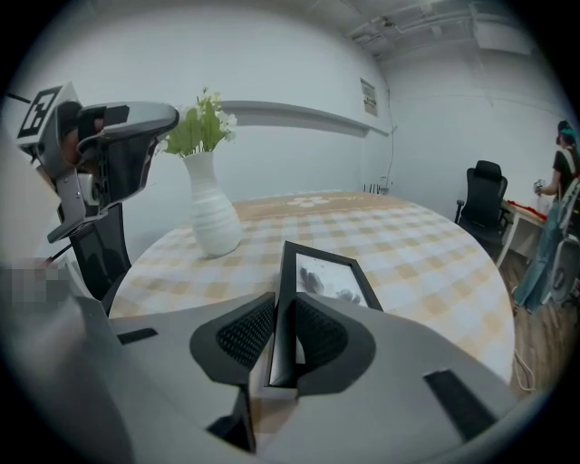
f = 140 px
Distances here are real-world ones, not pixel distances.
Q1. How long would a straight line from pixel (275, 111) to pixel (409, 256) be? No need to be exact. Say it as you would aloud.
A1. one hundred forty-two centimetres

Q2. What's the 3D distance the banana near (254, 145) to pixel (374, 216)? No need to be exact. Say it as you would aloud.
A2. not found

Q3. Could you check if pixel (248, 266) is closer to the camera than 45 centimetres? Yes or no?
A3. yes

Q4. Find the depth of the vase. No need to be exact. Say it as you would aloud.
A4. twenty-two centimetres

